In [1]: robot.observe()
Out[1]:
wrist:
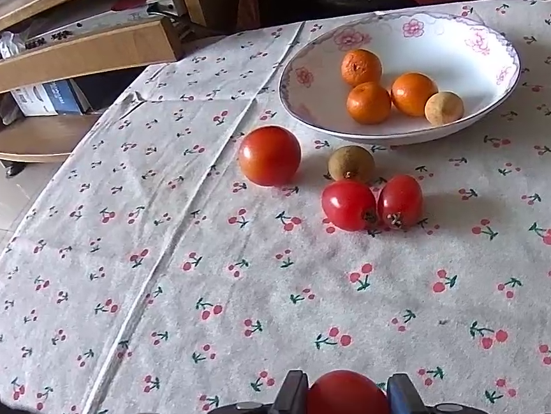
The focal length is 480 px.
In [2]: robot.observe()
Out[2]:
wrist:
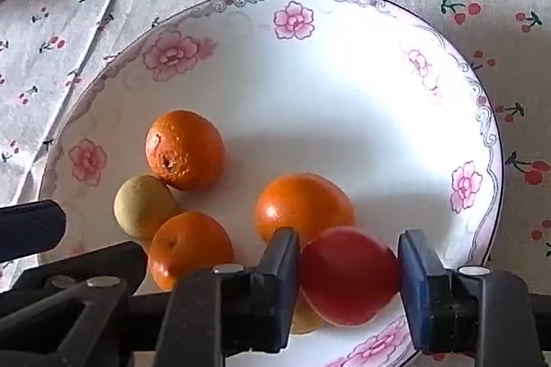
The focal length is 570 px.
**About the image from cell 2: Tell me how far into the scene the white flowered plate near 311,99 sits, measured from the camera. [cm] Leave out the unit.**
24.9

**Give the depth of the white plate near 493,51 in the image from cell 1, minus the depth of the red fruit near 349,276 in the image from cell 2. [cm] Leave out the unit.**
20.8

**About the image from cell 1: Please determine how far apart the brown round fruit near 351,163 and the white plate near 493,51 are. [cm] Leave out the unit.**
16.5

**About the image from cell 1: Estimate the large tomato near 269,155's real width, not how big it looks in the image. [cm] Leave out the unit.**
4.3

